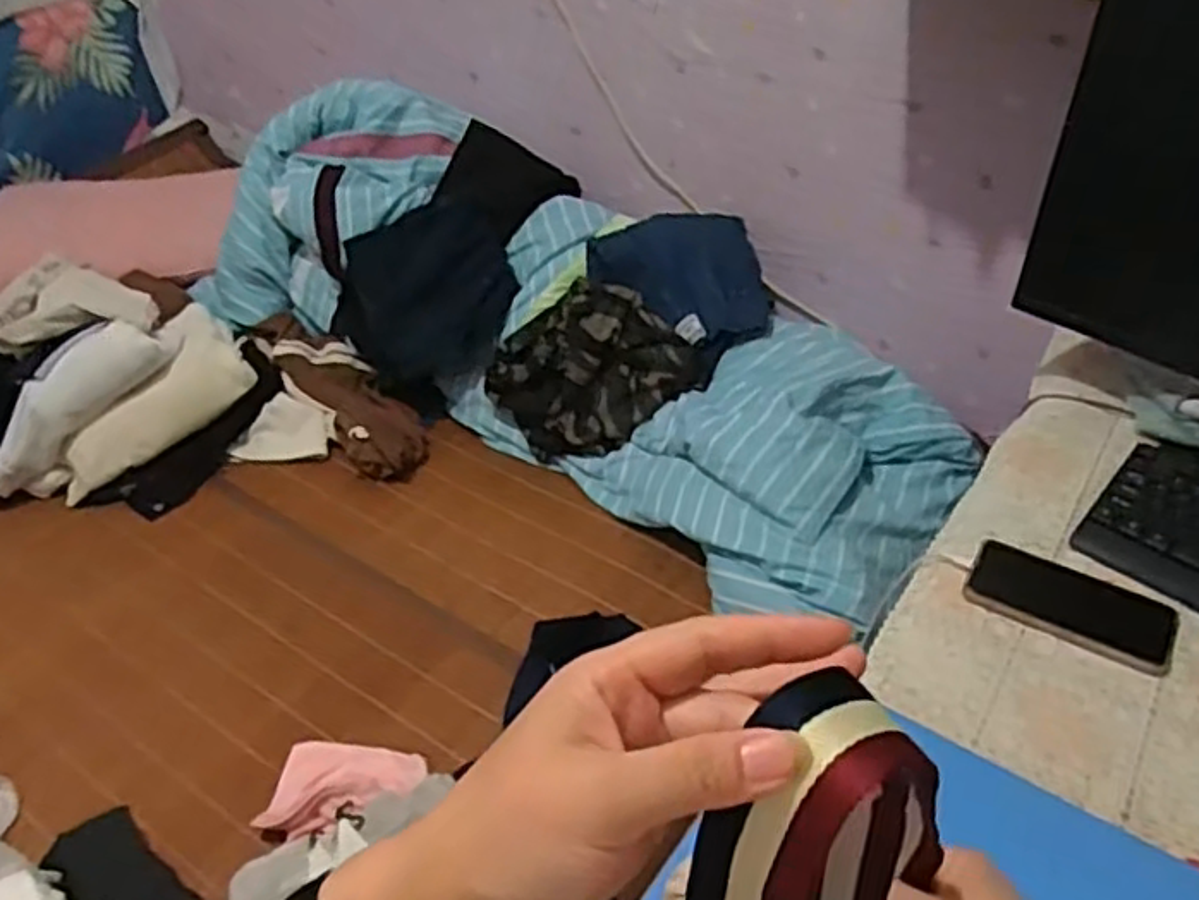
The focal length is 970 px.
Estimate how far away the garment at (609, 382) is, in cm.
148.5
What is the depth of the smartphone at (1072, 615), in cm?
83.9
